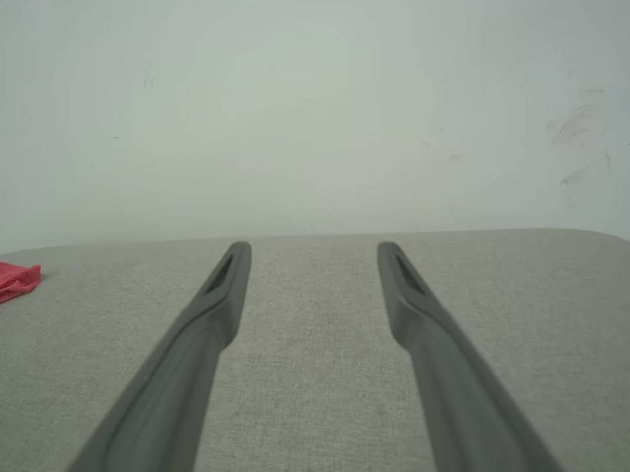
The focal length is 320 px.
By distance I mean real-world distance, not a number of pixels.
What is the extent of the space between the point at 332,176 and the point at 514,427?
1.898 feet

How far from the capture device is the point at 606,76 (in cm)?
48.5

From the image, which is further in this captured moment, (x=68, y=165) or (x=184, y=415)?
(x=68, y=165)

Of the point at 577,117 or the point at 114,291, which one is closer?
the point at 114,291

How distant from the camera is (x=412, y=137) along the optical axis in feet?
1.850

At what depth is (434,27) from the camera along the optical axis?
490mm

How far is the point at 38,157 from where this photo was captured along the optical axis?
0.678 m

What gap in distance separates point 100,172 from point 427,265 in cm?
68.4

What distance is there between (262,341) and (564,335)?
0.854ft

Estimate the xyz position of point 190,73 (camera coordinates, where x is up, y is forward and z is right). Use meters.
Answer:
(0.292, 0.563, -0.223)

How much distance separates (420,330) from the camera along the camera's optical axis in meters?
0.075

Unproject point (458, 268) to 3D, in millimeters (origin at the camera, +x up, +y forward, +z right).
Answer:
(-37, 368, 164)

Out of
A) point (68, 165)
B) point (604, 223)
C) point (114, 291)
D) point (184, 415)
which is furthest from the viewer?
point (68, 165)

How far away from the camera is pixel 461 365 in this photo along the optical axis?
0.064 metres

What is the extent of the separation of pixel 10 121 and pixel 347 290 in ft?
2.659

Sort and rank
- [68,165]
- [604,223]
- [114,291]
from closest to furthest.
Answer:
[114,291]
[604,223]
[68,165]

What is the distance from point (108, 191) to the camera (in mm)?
690

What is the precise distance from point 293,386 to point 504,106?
0.544 m

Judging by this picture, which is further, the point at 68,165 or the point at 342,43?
the point at 68,165

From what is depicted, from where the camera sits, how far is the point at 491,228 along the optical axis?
614 millimetres

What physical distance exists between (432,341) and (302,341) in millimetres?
228

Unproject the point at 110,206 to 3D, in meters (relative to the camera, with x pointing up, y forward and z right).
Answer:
(0.068, 0.708, -0.461)

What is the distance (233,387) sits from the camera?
25.0cm
